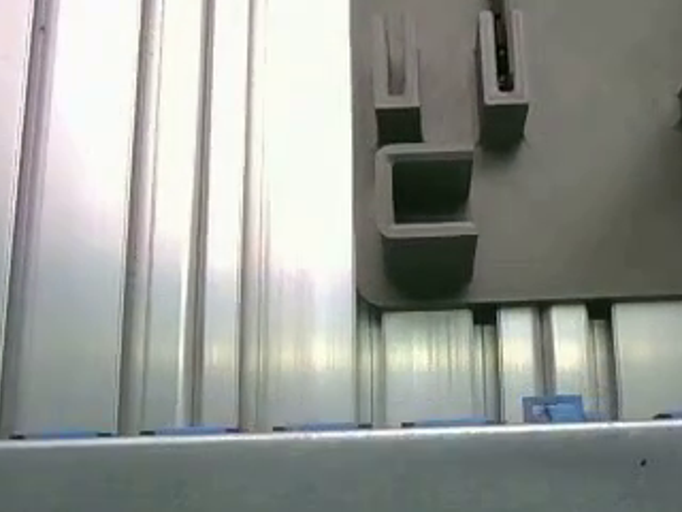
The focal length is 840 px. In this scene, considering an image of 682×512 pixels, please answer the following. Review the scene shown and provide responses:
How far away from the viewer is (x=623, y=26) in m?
0.318

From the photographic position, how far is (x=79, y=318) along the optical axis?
0.301m

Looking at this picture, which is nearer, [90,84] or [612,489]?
[612,489]

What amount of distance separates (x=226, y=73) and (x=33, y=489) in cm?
23.8

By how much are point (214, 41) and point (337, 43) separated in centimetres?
4.6

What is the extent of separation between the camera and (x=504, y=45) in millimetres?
297

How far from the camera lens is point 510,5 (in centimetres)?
32.5

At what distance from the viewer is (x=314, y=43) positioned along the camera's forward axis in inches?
13.00

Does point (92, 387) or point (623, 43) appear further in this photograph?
point (623, 43)

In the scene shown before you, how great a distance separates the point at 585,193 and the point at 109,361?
0.175 metres

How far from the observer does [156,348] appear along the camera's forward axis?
29.5 cm

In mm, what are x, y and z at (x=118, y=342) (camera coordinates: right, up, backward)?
(-75, -30, -297)

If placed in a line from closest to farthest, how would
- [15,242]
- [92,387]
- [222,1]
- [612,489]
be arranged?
[612,489] → [92,387] → [15,242] → [222,1]

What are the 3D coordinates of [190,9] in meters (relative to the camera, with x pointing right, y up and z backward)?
(-0.055, 0.092, -0.339)

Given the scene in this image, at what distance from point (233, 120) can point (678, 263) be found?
169mm

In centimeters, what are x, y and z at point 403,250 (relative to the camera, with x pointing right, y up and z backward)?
(2.0, 0.1, -26.6)

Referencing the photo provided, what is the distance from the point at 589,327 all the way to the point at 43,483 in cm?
21.4

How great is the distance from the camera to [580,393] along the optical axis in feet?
0.908

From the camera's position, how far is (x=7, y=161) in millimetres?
323

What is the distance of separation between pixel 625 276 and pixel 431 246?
0.074m

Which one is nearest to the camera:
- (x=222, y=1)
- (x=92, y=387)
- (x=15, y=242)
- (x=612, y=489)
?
(x=612, y=489)

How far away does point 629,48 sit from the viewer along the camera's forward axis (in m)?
0.315

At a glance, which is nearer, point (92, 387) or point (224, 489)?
point (224, 489)
